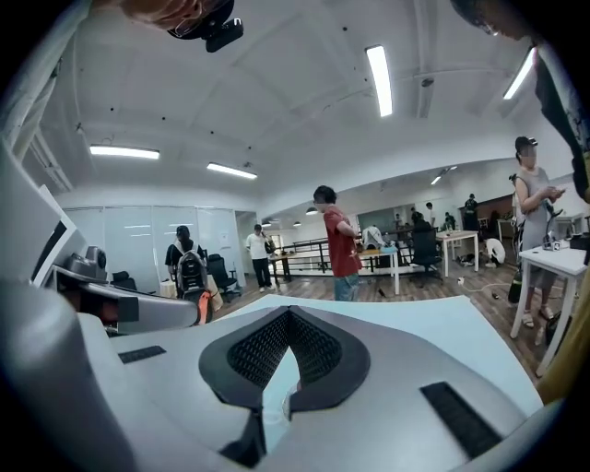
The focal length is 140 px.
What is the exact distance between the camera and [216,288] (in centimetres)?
237.3

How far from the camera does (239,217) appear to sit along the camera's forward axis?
4192 millimetres

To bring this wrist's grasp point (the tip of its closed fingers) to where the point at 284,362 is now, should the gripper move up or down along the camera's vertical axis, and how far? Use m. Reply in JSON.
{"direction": "down", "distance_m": 0.347}

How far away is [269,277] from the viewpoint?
323.1cm

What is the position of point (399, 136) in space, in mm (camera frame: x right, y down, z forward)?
(2250, -2073, 2143)

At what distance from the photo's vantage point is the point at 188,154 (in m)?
2.440

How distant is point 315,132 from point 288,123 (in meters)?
0.691

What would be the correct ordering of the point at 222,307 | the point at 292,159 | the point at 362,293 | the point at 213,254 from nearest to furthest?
the point at 362,293 < the point at 222,307 < the point at 213,254 < the point at 292,159

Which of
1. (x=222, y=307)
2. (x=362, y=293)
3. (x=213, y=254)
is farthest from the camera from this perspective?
(x=213, y=254)

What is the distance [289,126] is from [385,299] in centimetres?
359.2

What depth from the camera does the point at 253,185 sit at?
420.2 centimetres

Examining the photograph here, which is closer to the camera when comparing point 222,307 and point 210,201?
point 222,307

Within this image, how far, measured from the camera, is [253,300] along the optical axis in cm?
261.5

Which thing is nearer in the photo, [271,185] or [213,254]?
[213,254]

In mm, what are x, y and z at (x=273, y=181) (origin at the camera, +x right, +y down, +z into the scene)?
(-574, -1613, 3976)

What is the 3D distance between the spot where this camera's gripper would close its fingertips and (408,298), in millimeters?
2263

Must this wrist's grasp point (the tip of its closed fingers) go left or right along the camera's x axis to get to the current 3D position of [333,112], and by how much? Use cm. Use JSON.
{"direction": "right", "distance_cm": 81.7}

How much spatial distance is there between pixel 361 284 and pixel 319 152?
123.15 inches

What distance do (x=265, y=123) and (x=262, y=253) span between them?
2755 millimetres

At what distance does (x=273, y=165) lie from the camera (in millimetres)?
3771

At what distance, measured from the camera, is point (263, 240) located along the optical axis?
3.159 m

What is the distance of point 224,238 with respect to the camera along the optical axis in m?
3.340

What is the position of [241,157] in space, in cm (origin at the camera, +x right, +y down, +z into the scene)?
(-126.2, -195.1, 310.9)

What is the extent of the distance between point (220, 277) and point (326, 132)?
410.2cm

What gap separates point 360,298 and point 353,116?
136.22 inches

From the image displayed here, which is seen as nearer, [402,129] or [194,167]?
[402,129]

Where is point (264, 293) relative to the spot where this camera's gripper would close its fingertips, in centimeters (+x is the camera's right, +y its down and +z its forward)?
(-61.9, 122.8, 279.4)
